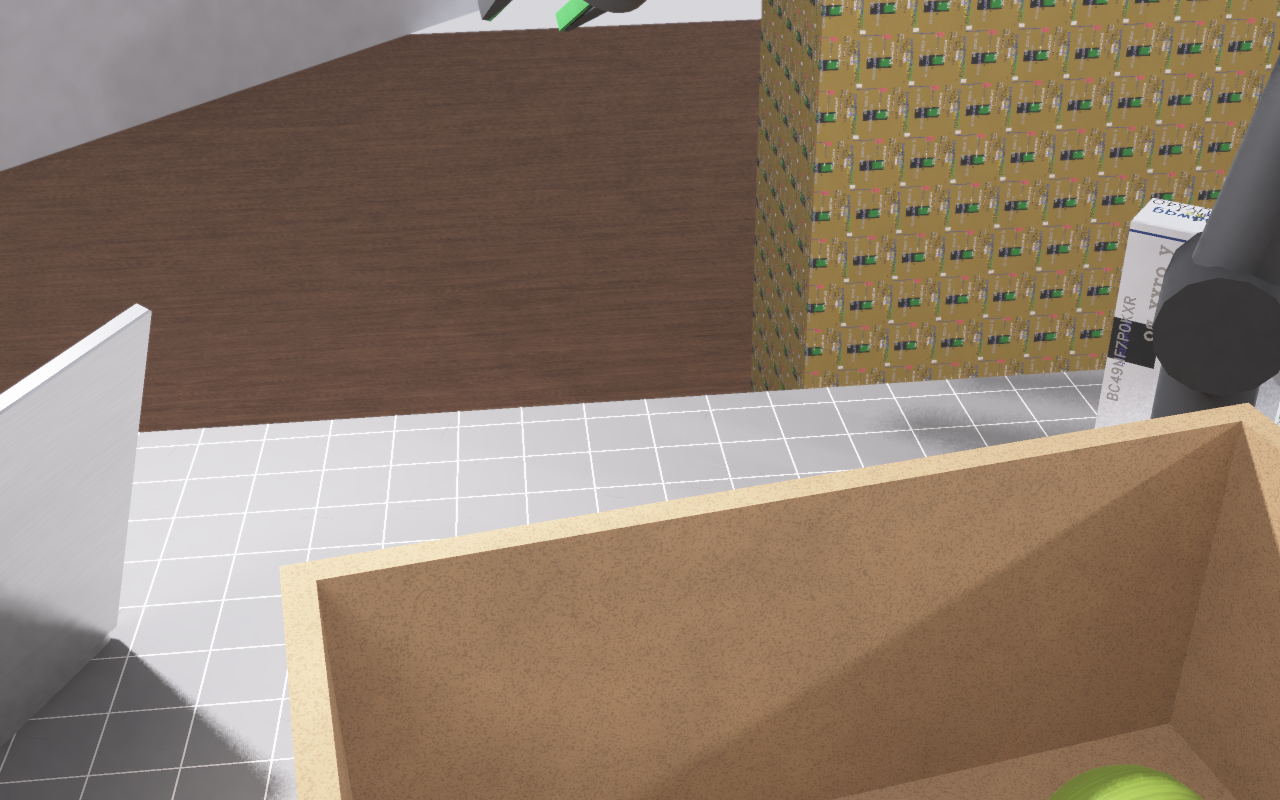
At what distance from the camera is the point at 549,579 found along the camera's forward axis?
0.51 metres

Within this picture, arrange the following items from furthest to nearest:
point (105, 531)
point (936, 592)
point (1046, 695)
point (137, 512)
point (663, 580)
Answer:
point (137, 512), point (105, 531), point (1046, 695), point (936, 592), point (663, 580)

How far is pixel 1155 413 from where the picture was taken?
687mm

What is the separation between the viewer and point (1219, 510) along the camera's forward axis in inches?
23.10

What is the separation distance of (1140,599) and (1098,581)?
2.8cm

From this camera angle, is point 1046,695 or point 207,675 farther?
point 207,675

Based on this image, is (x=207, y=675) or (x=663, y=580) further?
(x=207, y=675)

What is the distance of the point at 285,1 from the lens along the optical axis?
14.117ft

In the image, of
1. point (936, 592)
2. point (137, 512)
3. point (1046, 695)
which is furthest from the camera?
point (137, 512)

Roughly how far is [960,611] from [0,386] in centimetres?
247.1

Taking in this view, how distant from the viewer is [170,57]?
157.76 inches

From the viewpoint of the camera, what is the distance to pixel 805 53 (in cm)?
191.9

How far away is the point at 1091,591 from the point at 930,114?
139.5cm

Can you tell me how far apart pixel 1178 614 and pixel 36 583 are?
20.13 inches

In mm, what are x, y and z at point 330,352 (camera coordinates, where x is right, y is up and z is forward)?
(-618, 95, 2731)

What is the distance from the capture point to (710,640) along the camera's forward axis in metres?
0.54

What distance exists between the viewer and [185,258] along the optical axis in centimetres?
314.3

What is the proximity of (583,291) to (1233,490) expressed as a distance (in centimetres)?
242.6

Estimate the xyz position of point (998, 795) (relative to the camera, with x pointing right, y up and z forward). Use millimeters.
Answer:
(160, -177, 610)

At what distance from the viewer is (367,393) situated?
8.481 feet

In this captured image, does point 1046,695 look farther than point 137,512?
No

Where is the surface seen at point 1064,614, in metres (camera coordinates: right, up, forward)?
(0.184, -0.093, 0.592)

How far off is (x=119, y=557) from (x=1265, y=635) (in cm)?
53.3
